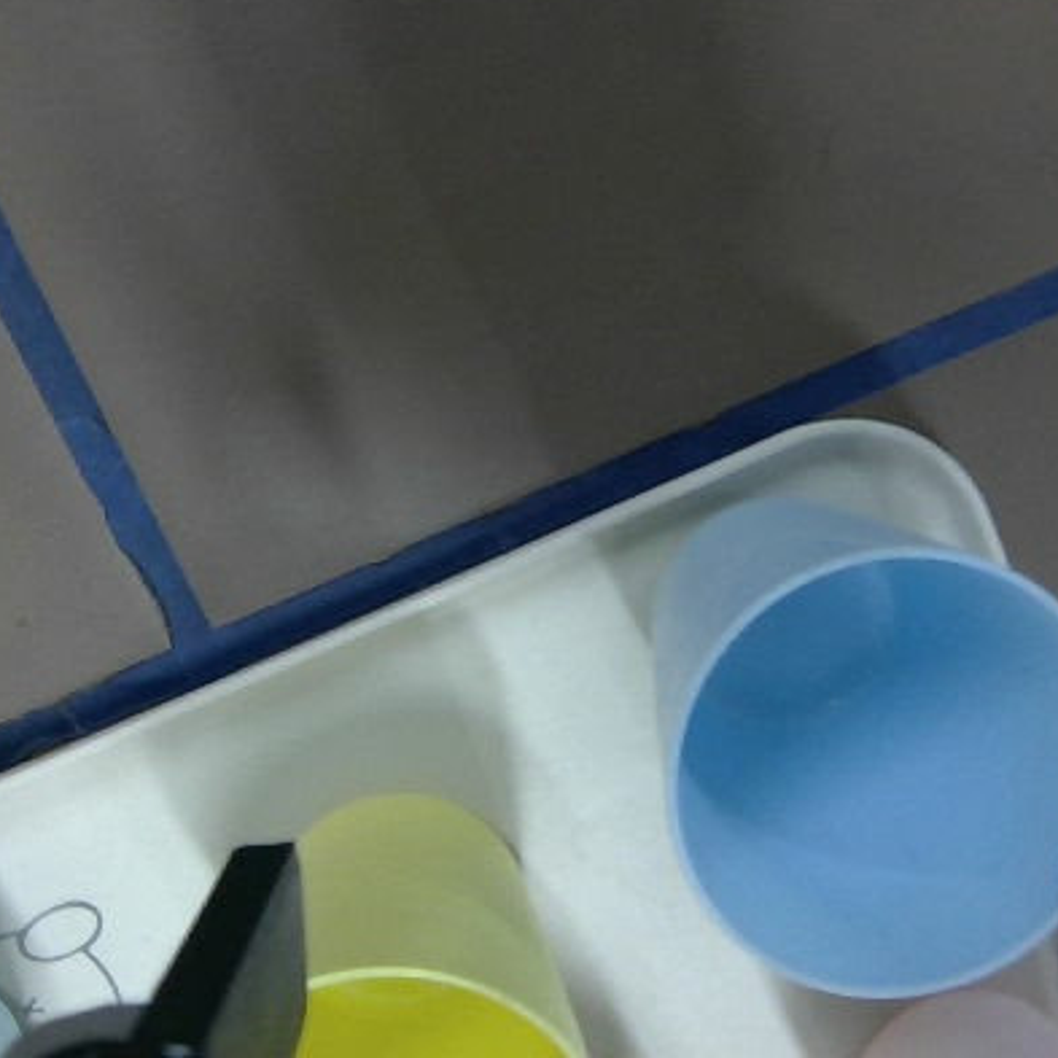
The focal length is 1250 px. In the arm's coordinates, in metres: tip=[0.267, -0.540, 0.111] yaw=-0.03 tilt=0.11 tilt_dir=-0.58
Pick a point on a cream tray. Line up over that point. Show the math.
Cream tray: pixel (520, 658)
Where the gripper would land: (590, 605)
Error right in the image: about -0.015 m
Error up in the image: about -0.011 m
Image right, in the arm's axes = (cos(yaw), sin(yaw)) = (cos(-0.03), sin(-0.03)) = (1.000, -0.030)
Image up, in the arm's axes = (-sin(yaw), cos(yaw)) = (0.030, 1.000)
Move = error right * image right + error up * image up = -0.015 * (1.000, -0.030) + (-0.011) * (0.030, 1.000) = (-0.015, -0.011) m
Goal = tip + move = (0.267, -0.540) + (-0.015, -0.011) = (0.252, -0.551) m
Length of the move = sqrt((-0.015)^2 + (-0.011)^2) = 0.019 m
Lined up before moving (within 0.02 m)? 0.019 < 0.02, so yes
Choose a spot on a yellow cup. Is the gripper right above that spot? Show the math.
Yellow cup: pixel (415, 938)
Where the gripper would land: (590, 605)
Error right in the image: about -0.036 m
Error up in the image: about -0.034 m
Image right, in the arm's axes = (cos(yaw), sin(yaw)) = (cos(-0.03), sin(-0.03)) = (1.000, -0.030)
Image up, in the arm's axes = (-sin(yaw), cos(yaw)) = (0.030, 1.000)
Move = error right * image right + error up * image up = -0.036 * (1.000, -0.030) + (-0.034) * (0.030, 1.000) = (-0.037, -0.033) m
Goal = tip + move = (0.267, -0.540) + (-0.037, -0.033) = (0.230, -0.573) m
Length of the move = sqrt((-0.037)^2 + (-0.033)^2) = 0.050 m
Lined up (within 0.02 m)? 0.050 >= 0.02, so no
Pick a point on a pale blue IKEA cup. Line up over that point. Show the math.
Pale blue IKEA cup: pixel (895, 765)
Where the gripper would land: (590, 605)
Error right in the image: about 0.058 m
Error up in the image: about -0.026 m
Image right, in the arm's axes = (cos(yaw), sin(yaw)) = (cos(-0.03), sin(-0.03)) = (1.000, -0.030)
Image up, in the arm's axes = (-sin(yaw), cos(yaw)) = (0.030, 1.000)
Move = error right * image right + error up * image up = 0.058 * (1.000, -0.030) + (-0.026) * (0.030, 1.000) = (0.057, -0.028) m
Goal = tip + move = (0.267, -0.540) + (0.057, -0.028) = (0.324, -0.568) m
Length of the move = sqrt(0.057^2 + (-0.028)^2) = 0.064 m
Lined up before moving (within 0.02 m)? 0.064 >= 0.02, so no
